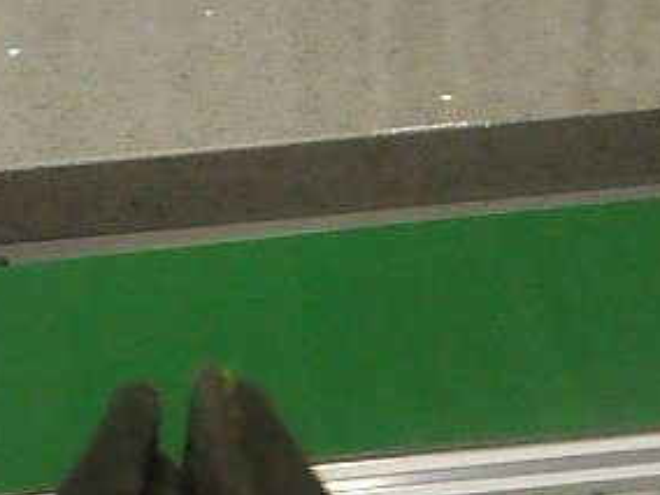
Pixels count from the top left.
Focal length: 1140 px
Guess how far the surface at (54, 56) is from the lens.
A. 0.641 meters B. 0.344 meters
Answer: A. 0.641 meters
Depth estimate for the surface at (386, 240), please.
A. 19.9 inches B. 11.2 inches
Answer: A. 19.9 inches
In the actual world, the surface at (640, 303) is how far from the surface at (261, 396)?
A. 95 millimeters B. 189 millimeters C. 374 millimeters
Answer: C. 374 millimeters
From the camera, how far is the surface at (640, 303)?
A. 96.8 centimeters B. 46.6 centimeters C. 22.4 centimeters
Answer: B. 46.6 centimeters
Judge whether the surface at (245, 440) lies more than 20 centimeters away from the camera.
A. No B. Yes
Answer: A. No
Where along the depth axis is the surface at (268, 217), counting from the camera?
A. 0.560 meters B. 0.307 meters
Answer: A. 0.560 meters
